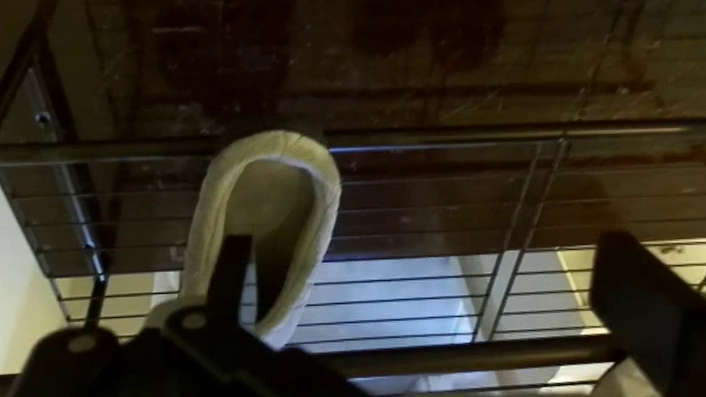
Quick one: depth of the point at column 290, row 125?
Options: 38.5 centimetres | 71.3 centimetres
38.5 centimetres

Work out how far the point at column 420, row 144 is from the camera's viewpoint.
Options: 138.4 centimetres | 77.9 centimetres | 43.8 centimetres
43.8 centimetres

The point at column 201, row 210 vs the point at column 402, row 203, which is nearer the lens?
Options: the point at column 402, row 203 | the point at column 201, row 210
the point at column 201, row 210

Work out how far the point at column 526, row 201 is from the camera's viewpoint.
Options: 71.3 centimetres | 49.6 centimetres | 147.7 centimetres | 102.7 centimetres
71.3 centimetres

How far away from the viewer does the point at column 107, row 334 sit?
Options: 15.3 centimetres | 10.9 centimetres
10.9 centimetres

